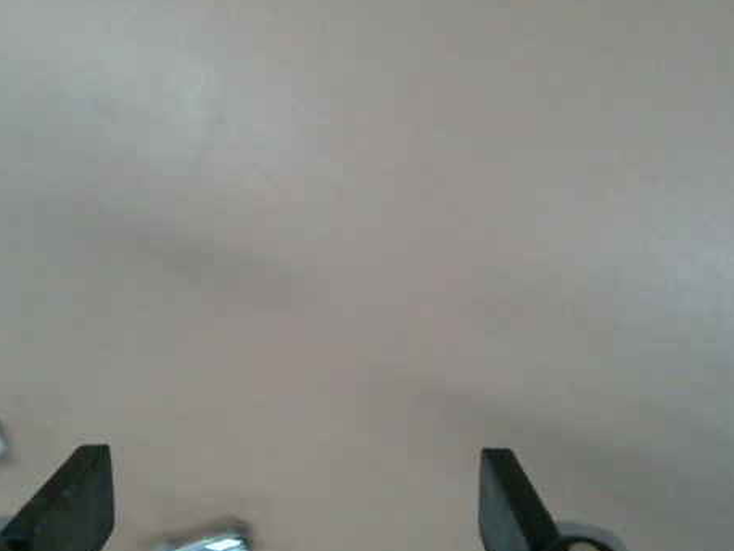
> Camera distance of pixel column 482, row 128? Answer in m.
0.348
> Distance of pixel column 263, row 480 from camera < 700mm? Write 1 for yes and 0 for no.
1
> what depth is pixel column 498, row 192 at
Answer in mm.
351
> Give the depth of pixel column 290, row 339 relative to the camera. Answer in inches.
14.7
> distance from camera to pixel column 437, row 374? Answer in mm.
367
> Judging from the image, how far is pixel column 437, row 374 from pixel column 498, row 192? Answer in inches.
4.3
